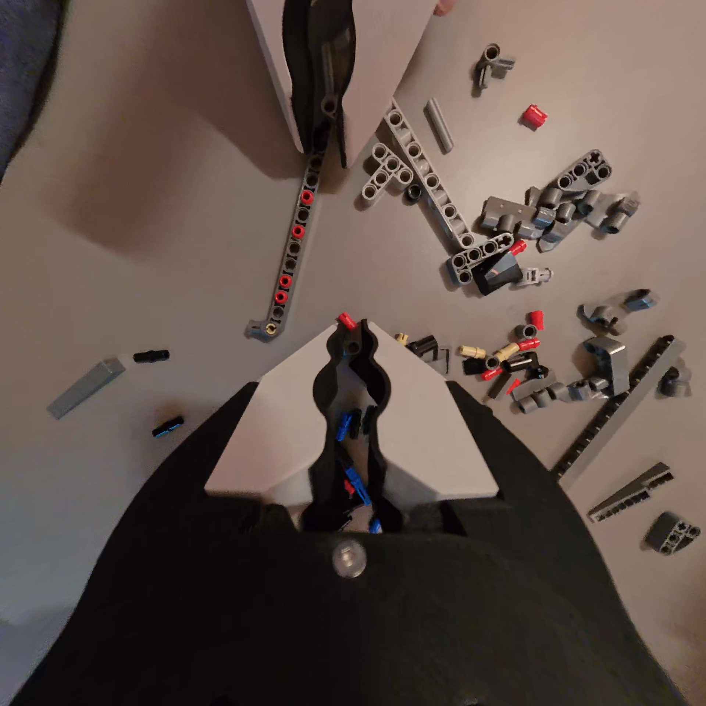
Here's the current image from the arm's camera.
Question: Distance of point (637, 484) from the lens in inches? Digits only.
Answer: 6.4

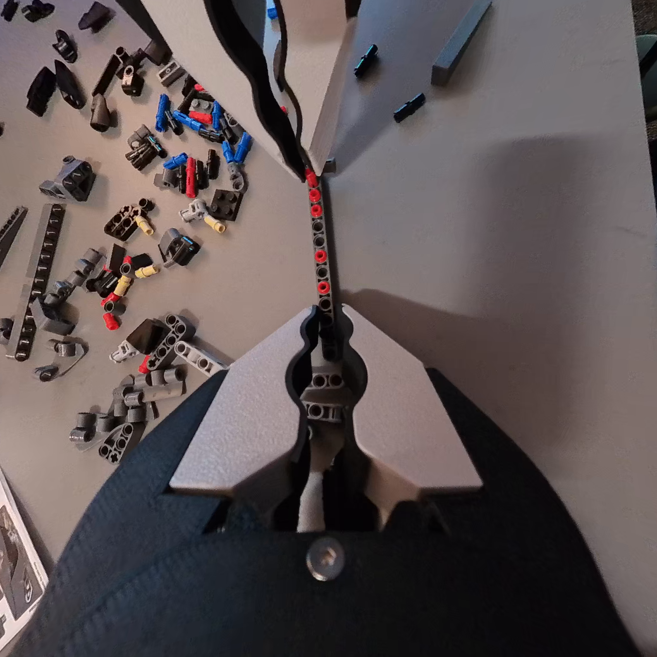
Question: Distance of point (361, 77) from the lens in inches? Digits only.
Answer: 6.9

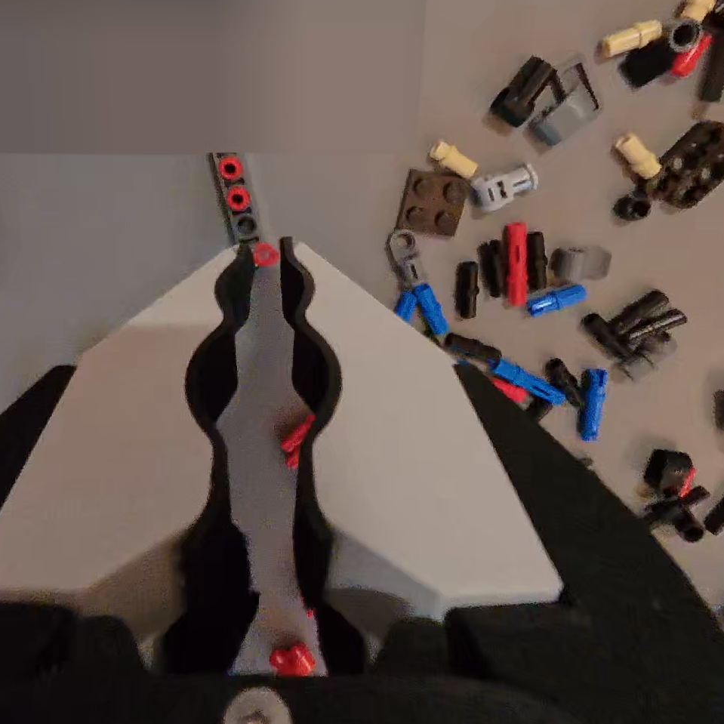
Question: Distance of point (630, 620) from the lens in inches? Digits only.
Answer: 2.7

